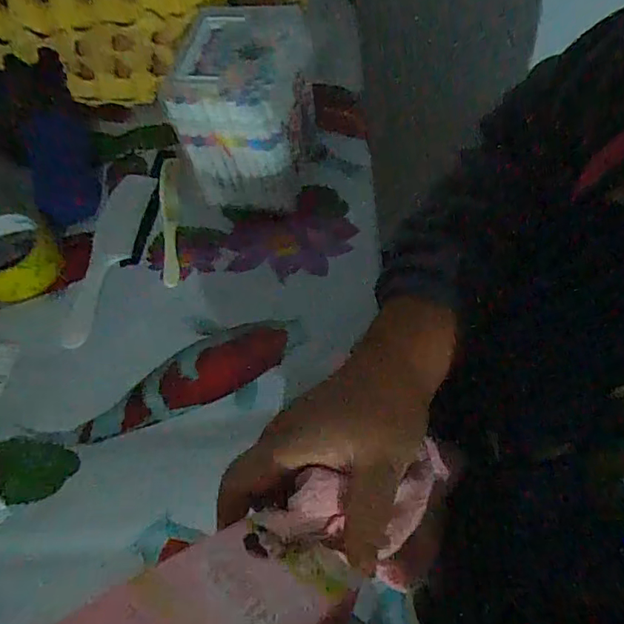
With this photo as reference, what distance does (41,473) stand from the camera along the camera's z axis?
437 mm

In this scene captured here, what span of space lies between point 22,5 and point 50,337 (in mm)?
370

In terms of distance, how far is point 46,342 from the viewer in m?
0.512

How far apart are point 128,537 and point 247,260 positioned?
28.5 cm

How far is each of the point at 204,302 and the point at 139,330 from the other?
70mm

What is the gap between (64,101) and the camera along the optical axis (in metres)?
0.647

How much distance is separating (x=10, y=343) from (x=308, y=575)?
16.42 inches

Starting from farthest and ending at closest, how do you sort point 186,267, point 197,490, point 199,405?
point 186,267
point 199,405
point 197,490

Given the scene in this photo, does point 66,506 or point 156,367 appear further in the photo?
point 156,367

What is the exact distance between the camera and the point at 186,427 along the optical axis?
443 millimetres

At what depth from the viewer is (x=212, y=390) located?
46.6cm

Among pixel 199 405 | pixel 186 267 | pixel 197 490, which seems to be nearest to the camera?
pixel 197 490

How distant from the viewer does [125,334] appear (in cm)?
51.0

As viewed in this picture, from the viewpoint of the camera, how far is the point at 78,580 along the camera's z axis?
1.262 feet

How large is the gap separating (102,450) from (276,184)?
1.014ft

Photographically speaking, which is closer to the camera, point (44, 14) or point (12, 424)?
point (12, 424)

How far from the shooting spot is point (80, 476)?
1.419ft

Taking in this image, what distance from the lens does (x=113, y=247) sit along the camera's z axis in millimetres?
566

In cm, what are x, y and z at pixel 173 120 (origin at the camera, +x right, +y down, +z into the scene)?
(-12.9, -17.7, 47.8)

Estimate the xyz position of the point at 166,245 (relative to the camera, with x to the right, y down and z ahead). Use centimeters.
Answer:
(-16.0, -7.2, 55.7)

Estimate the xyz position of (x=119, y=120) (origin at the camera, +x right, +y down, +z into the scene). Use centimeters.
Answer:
(-25.7, -25.5, 69.0)

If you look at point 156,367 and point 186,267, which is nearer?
point 156,367

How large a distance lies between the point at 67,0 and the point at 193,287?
345mm
